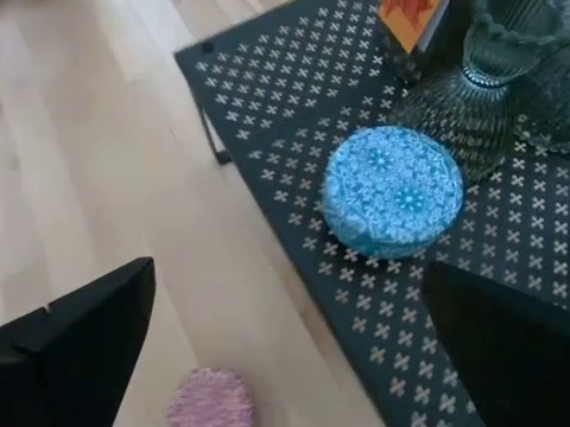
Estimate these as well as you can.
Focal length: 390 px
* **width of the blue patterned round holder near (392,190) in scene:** 6 cm
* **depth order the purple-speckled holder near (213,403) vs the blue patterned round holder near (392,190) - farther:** The purple-speckled holder
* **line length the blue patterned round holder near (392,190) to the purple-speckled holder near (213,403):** 20 cm
